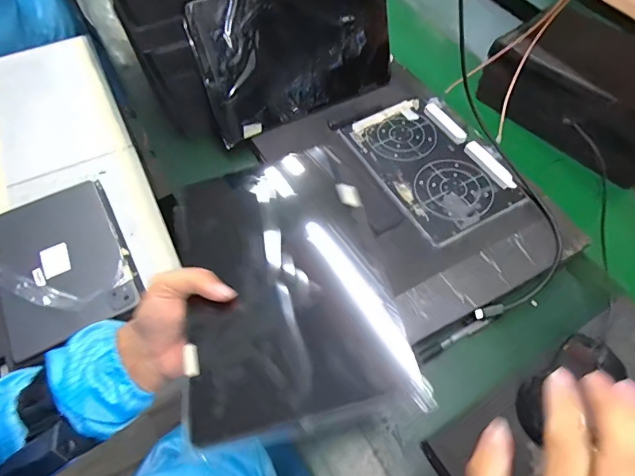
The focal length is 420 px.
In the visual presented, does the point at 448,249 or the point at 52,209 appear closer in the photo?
the point at 448,249

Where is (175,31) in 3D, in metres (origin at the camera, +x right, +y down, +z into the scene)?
(-0.160, -0.231, 0.462)

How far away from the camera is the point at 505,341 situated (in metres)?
0.452

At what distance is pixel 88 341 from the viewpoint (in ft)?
1.189

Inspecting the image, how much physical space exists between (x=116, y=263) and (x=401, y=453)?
0.429 m

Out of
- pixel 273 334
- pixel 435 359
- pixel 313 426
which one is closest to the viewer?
pixel 313 426

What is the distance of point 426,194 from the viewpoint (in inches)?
19.95

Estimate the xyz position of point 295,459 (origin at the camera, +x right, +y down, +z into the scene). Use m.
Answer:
(-0.029, 0.279, 0.527)

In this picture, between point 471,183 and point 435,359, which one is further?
point 471,183

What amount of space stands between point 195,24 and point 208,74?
0.061 meters

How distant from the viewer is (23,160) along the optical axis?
1088mm

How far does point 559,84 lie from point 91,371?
24.62 inches

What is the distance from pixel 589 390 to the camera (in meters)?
0.282

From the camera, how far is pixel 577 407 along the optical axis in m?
0.273

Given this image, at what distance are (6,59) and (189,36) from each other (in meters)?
0.633

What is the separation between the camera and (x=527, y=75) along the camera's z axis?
564 mm

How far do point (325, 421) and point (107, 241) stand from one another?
17.60 inches

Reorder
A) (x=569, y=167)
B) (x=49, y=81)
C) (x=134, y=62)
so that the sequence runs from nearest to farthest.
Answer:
(x=569, y=167)
(x=134, y=62)
(x=49, y=81)

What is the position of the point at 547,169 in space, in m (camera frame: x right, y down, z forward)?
(0.302, -0.091, 0.573)

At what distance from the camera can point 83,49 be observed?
2.977 ft

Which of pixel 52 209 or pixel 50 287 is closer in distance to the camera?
pixel 50 287

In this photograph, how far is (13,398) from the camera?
14.04 inches

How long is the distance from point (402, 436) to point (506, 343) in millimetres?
151
